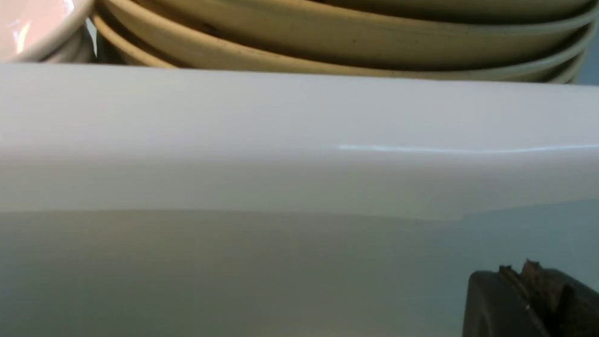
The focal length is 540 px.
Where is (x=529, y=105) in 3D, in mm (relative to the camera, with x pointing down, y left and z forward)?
(-18, -65, 152)

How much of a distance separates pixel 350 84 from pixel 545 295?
0.073m

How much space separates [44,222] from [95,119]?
32mm

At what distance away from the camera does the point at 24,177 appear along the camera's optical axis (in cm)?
12.3

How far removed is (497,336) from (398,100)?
0.239 feet

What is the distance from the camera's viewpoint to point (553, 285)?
103 millimetres

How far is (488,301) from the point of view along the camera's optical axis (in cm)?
10.0

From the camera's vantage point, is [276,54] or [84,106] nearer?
[84,106]

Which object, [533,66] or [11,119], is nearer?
[11,119]

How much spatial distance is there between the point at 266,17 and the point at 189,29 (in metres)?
0.031

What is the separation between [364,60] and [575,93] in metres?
0.068

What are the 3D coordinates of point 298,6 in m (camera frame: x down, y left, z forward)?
(-0.053, 0.000, 0.177)

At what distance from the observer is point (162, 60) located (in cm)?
20.9

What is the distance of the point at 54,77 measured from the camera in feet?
0.438

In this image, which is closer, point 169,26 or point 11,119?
point 11,119

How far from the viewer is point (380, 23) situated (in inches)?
6.94

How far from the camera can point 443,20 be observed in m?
0.185

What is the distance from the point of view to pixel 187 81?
139mm

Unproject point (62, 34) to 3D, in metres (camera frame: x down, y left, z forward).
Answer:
(-0.048, 0.085, 0.199)

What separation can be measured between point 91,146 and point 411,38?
0.109 metres

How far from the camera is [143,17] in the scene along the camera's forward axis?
200mm
